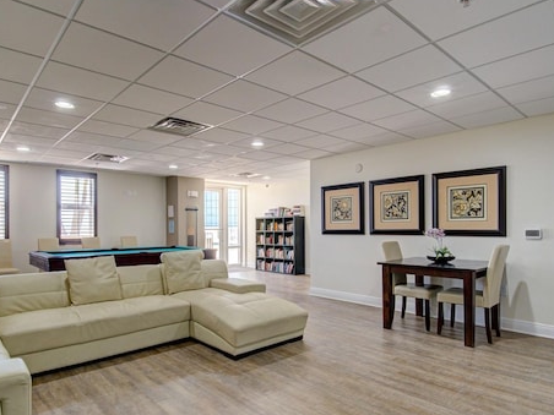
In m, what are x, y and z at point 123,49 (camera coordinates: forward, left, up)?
(2.59, 1.10, 1.11)

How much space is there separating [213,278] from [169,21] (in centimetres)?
319

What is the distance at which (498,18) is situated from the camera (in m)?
2.37

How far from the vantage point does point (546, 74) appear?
320 cm

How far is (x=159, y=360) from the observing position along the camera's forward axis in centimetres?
321

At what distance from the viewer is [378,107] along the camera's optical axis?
390 cm

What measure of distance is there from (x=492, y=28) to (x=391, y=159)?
125 inches

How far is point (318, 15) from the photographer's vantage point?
2304 millimetres

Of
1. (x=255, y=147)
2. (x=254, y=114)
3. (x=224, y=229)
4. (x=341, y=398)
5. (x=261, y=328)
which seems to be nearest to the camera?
(x=341, y=398)

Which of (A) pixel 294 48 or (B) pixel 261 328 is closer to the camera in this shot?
(A) pixel 294 48

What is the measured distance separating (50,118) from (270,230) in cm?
658

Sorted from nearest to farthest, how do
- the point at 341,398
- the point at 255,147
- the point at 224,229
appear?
the point at 341,398 < the point at 255,147 < the point at 224,229

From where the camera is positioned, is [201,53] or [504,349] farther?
[504,349]

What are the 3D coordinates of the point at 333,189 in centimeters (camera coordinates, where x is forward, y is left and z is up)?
(631, -97, 29)

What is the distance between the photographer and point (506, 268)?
4441mm

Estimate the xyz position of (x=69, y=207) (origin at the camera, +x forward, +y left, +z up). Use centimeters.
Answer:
(735, 442, -2)

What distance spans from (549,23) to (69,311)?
4312mm

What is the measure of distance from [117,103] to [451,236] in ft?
14.5

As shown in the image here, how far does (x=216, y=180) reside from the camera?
32.4 feet

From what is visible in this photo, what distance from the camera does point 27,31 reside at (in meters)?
2.30

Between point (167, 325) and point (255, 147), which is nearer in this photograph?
point (167, 325)

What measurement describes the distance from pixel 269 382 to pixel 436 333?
236cm

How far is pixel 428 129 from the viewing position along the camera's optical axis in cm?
483
